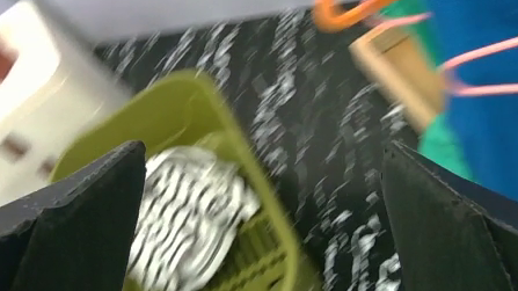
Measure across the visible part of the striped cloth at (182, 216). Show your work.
True size: about 20.0 cm
Endpoints: (138, 282), (219, 161)
Apparent size = sqrt((219 - 138)^2 + (282 - 161)^2) = 146 px
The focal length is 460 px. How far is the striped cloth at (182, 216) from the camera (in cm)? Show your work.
Distance = focal length * true size / apparent size = 460 * 20.0 / 146 = 63.0 cm
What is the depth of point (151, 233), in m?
0.599
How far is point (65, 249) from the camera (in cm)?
9.2
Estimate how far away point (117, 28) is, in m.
1.047
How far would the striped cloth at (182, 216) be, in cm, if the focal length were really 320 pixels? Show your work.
Distance = focal length * true size / apparent size = 320 * 20.0 / 146 = 43.8 cm
